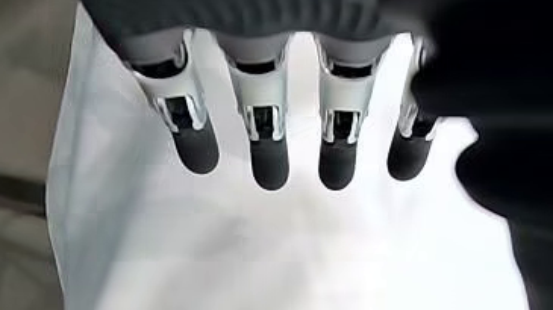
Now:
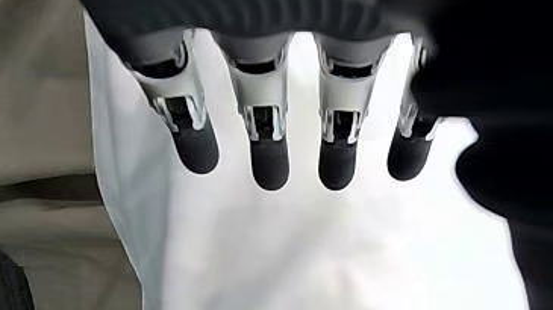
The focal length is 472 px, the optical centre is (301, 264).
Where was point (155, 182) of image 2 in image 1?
[105, 224]
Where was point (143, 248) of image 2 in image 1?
[75, 286]
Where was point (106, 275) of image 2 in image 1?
[32, 288]
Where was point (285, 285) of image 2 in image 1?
out of view
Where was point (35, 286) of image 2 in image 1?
out of view
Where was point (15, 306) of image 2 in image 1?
out of view
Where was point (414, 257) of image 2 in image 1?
out of view
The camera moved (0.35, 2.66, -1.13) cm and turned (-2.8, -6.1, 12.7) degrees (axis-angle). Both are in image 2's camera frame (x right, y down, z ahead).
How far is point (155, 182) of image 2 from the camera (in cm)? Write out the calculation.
In image 1: (105, 224)
Lens distortion: small
Without the rotation = (105, 224) rotated by (2.8, 6.1, -12.7) degrees = (154, 240)
Parallax in y = 240 − 182 = 58 px
Pixels from centre = 240 − 264 = -24 px
Depth = (focal length × move down − pixels from centre × move ahead) ÷ parallax = (472 × 2.66 − (-24) × (-1.13)) ÷ 58 = (1255.52 − 27.12) ÷ 58 = 1228.4 ÷ 58 = 21.2 cm
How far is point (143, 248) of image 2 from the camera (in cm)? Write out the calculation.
In image 1: (75, 286)
Lens distortion: small
Without the rotation = (75, 286) rotated by (2.8, 6.1, -12.7) degrees = (142, 304)
Parallax in y = 304 − 248 = 56 px
Pixels from centre = 304 − 264 = 40 px
Depth = (focal length × move down − pixels from centre × move ahead) ÷ parallax = (472 × 2.66 − 40 × (-1.13)) ÷ 56 = (1255.52 − (-45.2)) ÷ 56 = 1300.72 ÷ 56 = 23.2 cm
